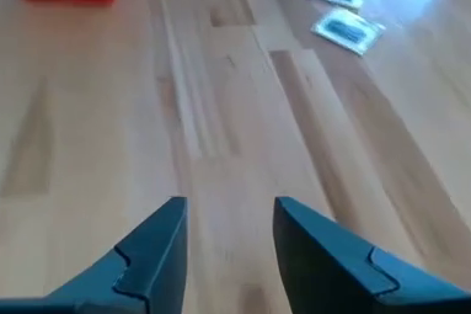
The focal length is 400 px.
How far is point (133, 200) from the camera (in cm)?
26.3
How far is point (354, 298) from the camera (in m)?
0.06
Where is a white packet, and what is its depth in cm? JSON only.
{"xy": [344, 27], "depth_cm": 39.5}
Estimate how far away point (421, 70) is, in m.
0.36
